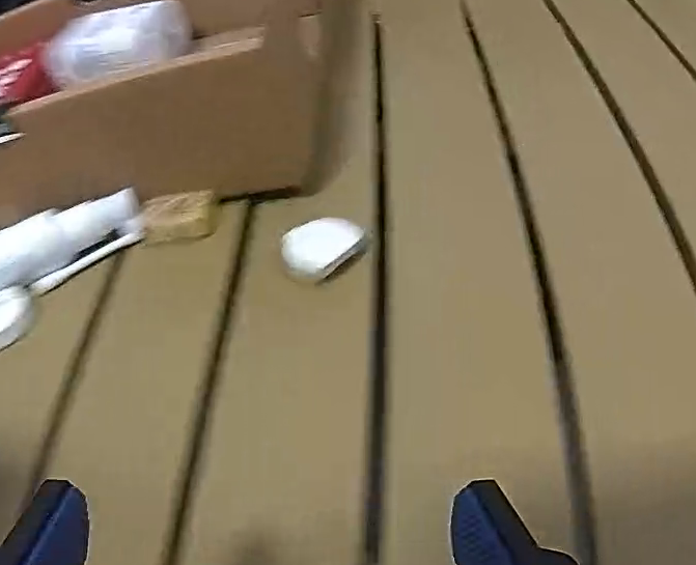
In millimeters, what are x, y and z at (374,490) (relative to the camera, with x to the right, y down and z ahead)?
(9, 61, 180)

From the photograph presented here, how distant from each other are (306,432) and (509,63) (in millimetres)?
239

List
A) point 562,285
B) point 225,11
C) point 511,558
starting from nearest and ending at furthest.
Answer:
1. point 511,558
2. point 562,285
3. point 225,11

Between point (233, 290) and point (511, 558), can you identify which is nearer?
point (511, 558)

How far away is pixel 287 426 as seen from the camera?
7.75 inches

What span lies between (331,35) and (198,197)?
18.2cm

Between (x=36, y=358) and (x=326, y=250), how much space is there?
0.415 feet

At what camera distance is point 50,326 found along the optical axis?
251mm

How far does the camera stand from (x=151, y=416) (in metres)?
0.208

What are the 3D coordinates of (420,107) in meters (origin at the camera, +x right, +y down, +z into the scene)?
(0.038, -0.088, 0.312)

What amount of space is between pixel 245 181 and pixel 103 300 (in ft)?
0.262

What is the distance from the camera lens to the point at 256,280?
0.247 metres

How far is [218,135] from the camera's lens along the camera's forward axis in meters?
0.256

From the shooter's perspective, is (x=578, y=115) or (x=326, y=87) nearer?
(x=578, y=115)

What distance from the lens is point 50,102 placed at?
24.4cm

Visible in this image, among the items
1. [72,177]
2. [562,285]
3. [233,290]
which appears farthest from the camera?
[72,177]

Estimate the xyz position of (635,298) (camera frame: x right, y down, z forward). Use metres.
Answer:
(0.100, 0.004, 0.205)

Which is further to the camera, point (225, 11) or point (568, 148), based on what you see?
point (225, 11)

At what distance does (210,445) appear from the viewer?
19.6 cm

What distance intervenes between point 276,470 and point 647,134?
0.220 metres

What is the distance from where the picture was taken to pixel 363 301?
0.751ft

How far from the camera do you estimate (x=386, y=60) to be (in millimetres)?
355
